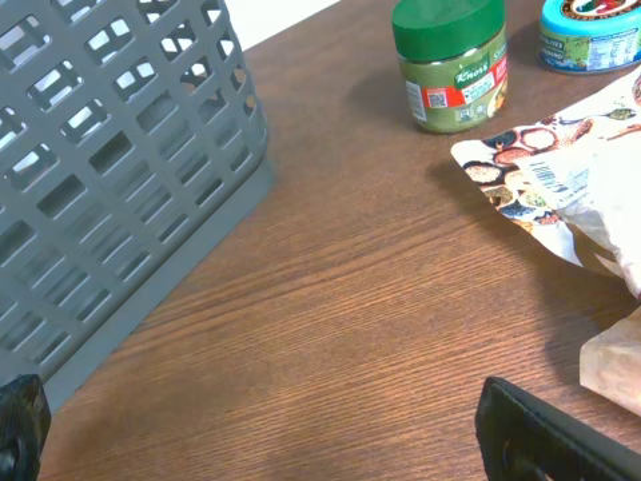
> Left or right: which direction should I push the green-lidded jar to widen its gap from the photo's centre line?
right
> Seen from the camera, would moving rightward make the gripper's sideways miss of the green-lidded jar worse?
no
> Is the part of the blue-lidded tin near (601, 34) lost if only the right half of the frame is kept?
no
